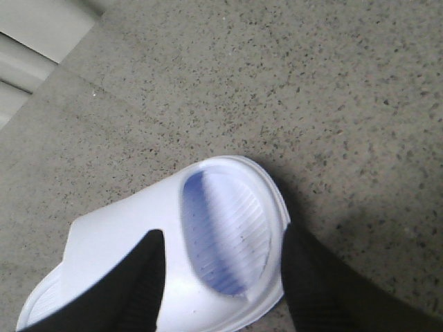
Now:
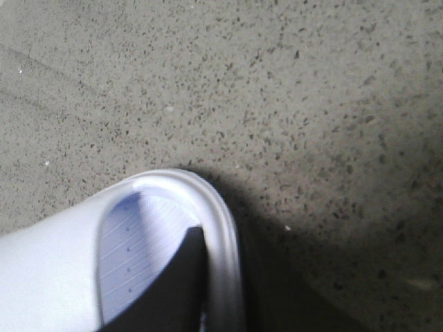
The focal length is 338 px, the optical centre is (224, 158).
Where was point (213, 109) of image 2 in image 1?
[240, 124]
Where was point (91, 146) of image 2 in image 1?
[150, 150]
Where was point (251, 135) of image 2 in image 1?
[265, 142]
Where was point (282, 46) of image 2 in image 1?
[288, 84]
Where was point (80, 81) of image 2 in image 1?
[143, 104]
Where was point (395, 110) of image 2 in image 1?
[355, 126]
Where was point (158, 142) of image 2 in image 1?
[200, 147]
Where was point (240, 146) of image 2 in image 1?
[257, 149]
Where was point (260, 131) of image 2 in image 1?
[271, 139]
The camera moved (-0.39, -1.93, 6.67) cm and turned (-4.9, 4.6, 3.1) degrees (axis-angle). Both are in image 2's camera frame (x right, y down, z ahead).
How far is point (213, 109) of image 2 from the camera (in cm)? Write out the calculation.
Match in image 1: (240, 124)
Lens distortion: small
With the camera's turn undone = (240, 124) rotated by (4.9, -4.6, -3.1) degrees = (210, 94)
Parallax in y = 94 − 109 = -15 px
Pixels from centre = 94 − 158 = -64 px
Depth = (focal length × move down − pixels from centre × move ahead) / parallax = (338 × (-1.93) − (-64) × 6.67) / (-15) = (-652.34 − (-426.88)) / (-15) = -225.46 / (-15) = 15.0 cm
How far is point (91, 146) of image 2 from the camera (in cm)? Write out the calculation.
Match in image 1: (150, 150)
Lens distortion: small
With the camera's turn undone = (150, 150) rotated by (4.9, -4.6, -3.1) degrees = (119, 125)
Parallax in x = 119 − 91 = 28 px
Pixels from centre = 119 − 224 = -105 px
Depth = (focal length × move right − pixels from centre × move ahead) / parallax = (338 × (-0.39) − (-105) × 6.67) / 28 = (-131.82 − (-700.35)) / 28 = 568.53 / 28 = 20.3 cm
